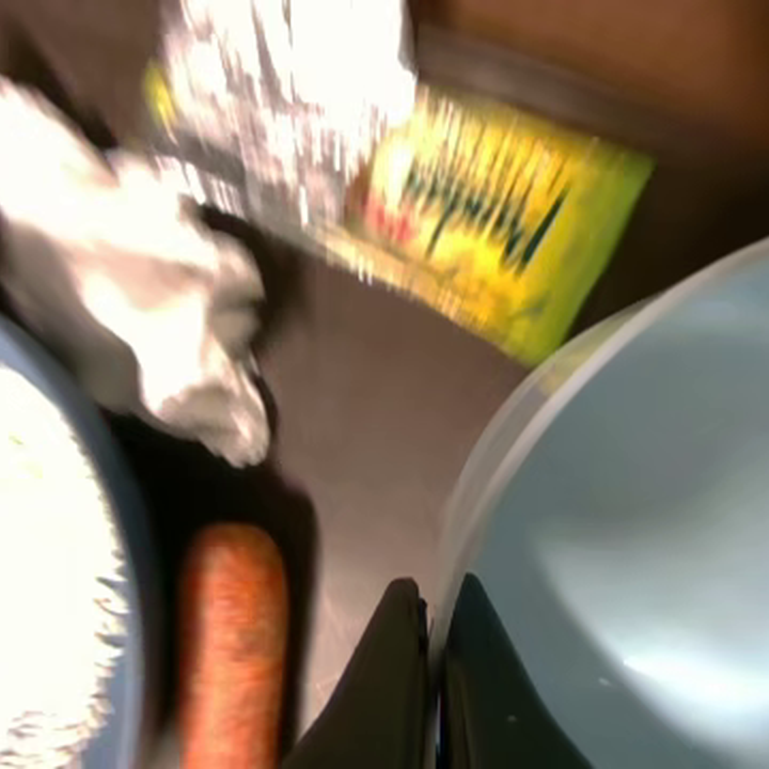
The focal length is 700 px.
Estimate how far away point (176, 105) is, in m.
0.180
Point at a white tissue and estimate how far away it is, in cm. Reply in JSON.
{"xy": [142, 289], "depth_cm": 17.7}
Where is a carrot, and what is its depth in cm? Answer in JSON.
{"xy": [231, 639], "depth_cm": 17.2}
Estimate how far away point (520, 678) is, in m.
0.065
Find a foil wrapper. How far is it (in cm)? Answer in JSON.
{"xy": [441, 174], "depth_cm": 18.5}
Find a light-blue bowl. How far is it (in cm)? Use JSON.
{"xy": [740, 492], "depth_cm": 12.8}
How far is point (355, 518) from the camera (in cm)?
19.5
